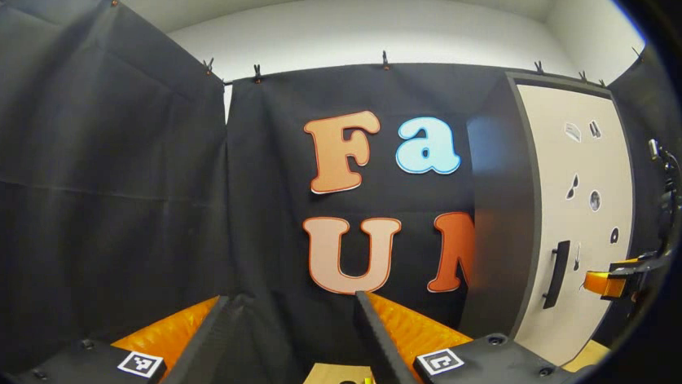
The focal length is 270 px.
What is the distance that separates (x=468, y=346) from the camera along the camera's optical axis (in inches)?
3.29

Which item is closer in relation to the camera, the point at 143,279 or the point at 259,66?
the point at 143,279

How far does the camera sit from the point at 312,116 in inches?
41.90

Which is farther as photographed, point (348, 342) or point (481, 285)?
point (348, 342)

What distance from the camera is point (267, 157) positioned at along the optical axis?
1056 mm

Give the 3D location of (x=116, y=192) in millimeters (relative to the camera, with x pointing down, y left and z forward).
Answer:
(11, 532, 455)

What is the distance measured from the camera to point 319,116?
41.71 inches

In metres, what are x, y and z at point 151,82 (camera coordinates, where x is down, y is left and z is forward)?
(-0.390, 0.576, 0.582)

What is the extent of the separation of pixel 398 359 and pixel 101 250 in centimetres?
62.4

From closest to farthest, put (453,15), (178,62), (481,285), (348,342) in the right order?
(481,285) → (178,62) → (348,342) → (453,15)

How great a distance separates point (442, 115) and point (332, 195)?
1.904ft

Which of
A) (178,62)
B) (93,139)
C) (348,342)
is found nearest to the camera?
(93,139)

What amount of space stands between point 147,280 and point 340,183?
2.414 feet

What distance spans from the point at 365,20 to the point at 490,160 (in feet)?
5.373

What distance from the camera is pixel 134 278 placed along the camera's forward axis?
46.1cm

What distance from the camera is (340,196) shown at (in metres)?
0.960

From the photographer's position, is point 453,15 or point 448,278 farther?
point 453,15

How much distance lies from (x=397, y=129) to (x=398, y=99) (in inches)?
6.55

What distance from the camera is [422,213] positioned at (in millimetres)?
898

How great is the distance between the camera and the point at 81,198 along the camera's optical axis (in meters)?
0.341

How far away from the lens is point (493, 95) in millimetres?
507

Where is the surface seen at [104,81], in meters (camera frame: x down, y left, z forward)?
(-0.317, 0.580, 0.392)

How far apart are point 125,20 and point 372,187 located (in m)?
1.083
